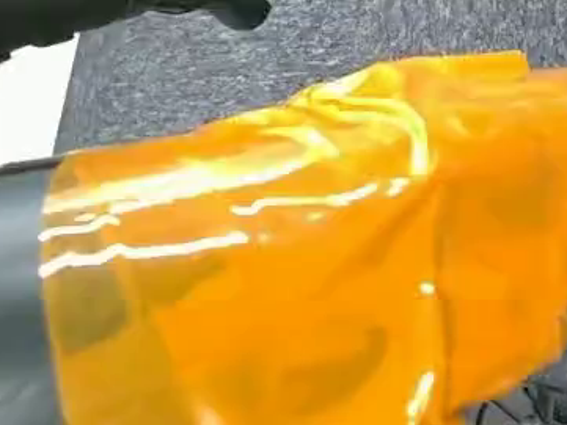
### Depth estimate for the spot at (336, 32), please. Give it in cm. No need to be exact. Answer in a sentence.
From the lens, the spot at (336, 32) is about 76 cm away.

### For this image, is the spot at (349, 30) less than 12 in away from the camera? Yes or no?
no

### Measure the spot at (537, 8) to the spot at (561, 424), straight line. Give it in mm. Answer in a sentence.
distance from the spot at (537, 8) to the spot at (561, 424) is roughly 371 mm

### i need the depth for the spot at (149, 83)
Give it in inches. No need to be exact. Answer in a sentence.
In this image, the depth of the spot at (149, 83) is roughly 38 in.

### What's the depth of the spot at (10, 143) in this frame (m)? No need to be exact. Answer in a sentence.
Along the camera's viewing axis, the spot at (10, 143) is 1.10 m out.

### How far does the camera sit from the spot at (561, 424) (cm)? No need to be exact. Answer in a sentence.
The camera is separated from the spot at (561, 424) by 55 cm.

